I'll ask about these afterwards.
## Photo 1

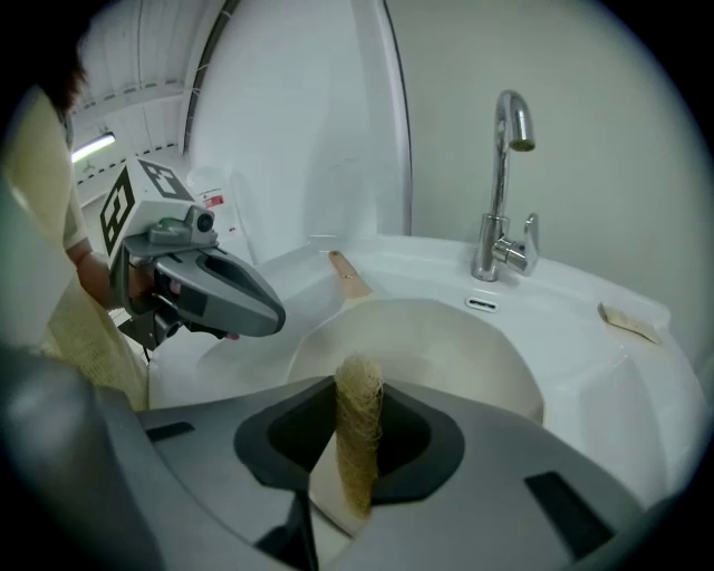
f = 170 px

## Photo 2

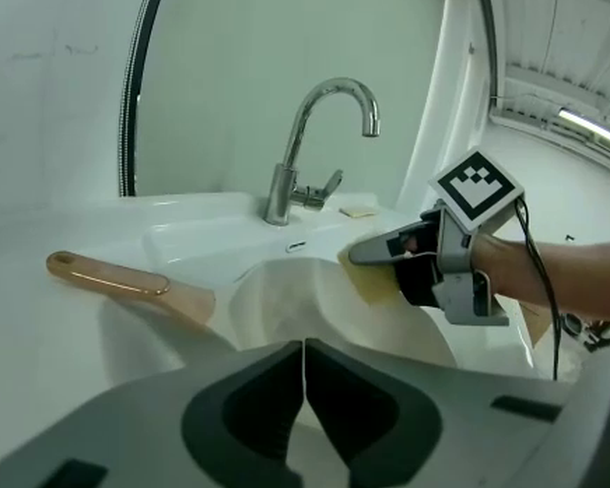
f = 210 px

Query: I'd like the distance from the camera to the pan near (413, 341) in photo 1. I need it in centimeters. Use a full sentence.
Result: From the lens, the pan near (413, 341) in photo 1 is about 29.0 centimeters away.
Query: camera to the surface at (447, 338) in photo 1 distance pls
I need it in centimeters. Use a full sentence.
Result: The surface at (447, 338) in photo 1 appears at a camera distance of 26.1 centimeters.
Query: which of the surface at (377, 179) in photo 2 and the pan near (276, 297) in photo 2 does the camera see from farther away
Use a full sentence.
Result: Of the pair the surface at (377, 179) in photo 2 and the pan near (276, 297) in photo 2, the one farther out is the surface at (377, 179) in photo 2.
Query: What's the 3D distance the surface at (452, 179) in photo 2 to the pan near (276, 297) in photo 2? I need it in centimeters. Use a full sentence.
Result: The real-world distance between the surface at (452, 179) in photo 2 and the pan near (276, 297) in photo 2 is approximately 28.9 centimeters.
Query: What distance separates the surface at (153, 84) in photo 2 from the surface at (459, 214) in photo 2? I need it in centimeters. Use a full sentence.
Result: Going straight from the surface at (153, 84) in photo 2 to the surface at (459, 214) in photo 2 covers 50.6 centimeters.
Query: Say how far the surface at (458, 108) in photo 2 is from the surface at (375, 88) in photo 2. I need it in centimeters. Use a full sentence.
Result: The distance separating the surface at (458, 108) in photo 2 and the surface at (375, 88) in photo 2 is roughly 96.7 centimeters.
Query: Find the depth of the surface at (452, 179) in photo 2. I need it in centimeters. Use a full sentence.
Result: The surface at (452, 179) in photo 2 sits 17.0 centimeters from the camera.
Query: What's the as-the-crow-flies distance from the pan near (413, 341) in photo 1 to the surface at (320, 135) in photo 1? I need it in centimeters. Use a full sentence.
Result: Measured in 3D, the distance from the pan near (413, 341) in photo 1 to the surface at (320, 135) in photo 1 is 56.3 centimeters.
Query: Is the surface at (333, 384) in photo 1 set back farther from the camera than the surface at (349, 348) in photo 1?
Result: no
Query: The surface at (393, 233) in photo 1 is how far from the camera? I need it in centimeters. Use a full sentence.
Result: The distance between the lens and the surface at (393, 233) in photo 1 is 47.6 centimeters.
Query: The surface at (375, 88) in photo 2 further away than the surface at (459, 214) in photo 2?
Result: yes
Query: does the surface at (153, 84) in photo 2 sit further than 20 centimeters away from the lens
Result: yes
